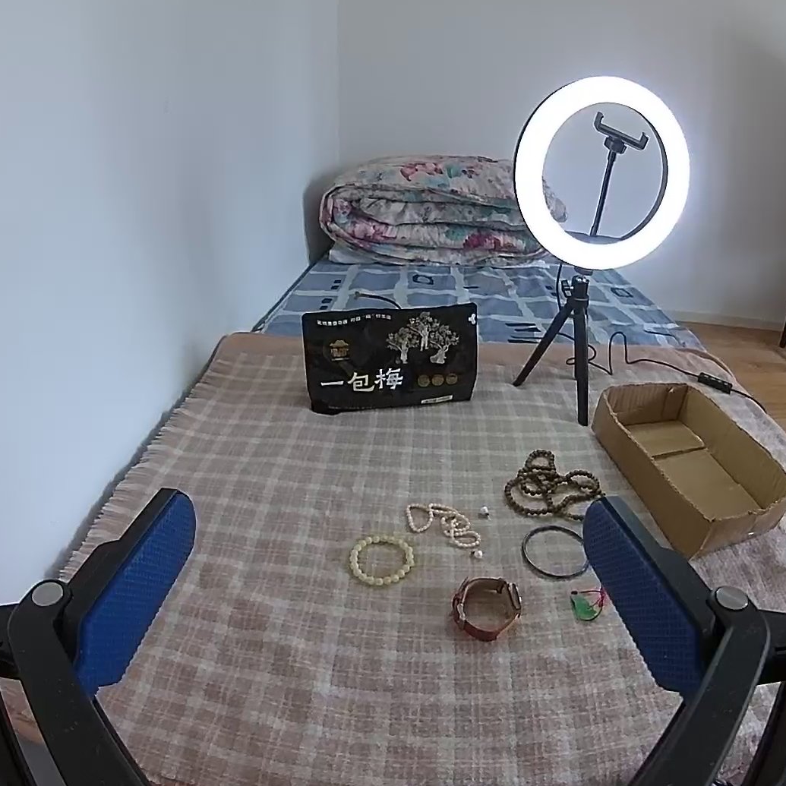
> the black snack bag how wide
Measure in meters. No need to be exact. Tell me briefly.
Probably around 0.14 meters.
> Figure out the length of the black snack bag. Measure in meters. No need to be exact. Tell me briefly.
0.23 meters or so.
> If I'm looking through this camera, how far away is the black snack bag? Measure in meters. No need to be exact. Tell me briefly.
I'd estimate 0.62 meters.
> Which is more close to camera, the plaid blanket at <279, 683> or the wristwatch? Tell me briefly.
Going with the plaid blanket.
